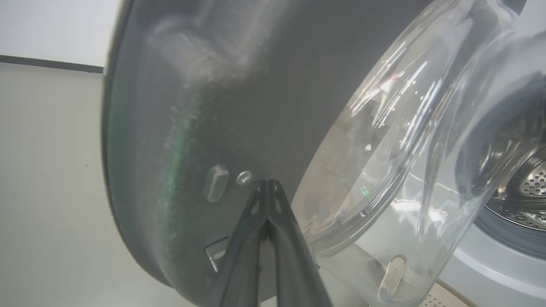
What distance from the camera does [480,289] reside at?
15.98 inches

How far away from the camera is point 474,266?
421 millimetres
